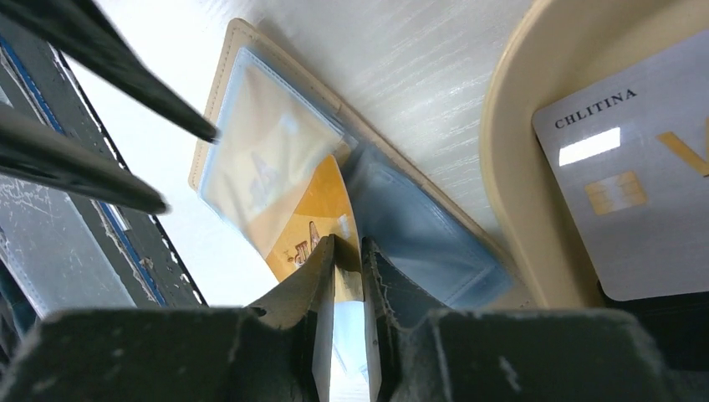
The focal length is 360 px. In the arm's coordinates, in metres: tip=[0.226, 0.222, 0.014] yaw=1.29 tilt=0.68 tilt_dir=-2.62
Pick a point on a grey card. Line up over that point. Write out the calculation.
Grey card: at (624, 131)
Where the gripper would land: (361, 231)
Error right in the picture: about 0.080 m
Error up in the picture: about 0.057 m
Picture right, in the arm's axes = (cos(yaw), sin(yaw)) = (cos(1.29), sin(1.29)) = (0.277, 0.961)
Picture up, in the arm's axes = (-sin(yaw), cos(yaw)) = (-0.961, 0.277)
Move = error right * picture right + error up * picture up = 0.080 * (0.277, 0.961) + 0.057 * (-0.961, 0.277) = (-0.033, 0.093) m
Goal = tip + move = (0.226, 0.222) + (-0.033, 0.093) = (0.193, 0.315) m
Distance to move = sqrt((-0.033)^2 + 0.093^2) = 0.099 m
Lined up to begin with (within 0.02 m)? 0.099 >= 0.02, so no
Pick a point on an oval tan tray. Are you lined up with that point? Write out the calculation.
Oval tan tray: at (579, 39)
Where the gripper would land: (361, 231)
Error right in the picture: about 0.066 m
Error up in the picture: about 0.077 m
Picture right, in the arm's axes = (cos(yaw), sin(yaw)) = (cos(1.29), sin(1.29)) = (0.277, 0.961)
Picture up, in the arm's axes = (-sin(yaw), cos(yaw)) = (-0.961, 0.277)
Move = error right * picture right + error up * picture up = 0.066 * (0.277, 0.961) + 0.077 * (-0.961, 0.277) = (-0.056, 0.085) m
Goal = tip + move = (0.226, 0.222) + (-0.056, 0.085) = (0.170, 0.307) m
Distance to move = sqrt((-0.056)^2 + 0.085^2) = 0.102 m
Lined up (within 0.02 m)? 0.102 >= 0.02, so no
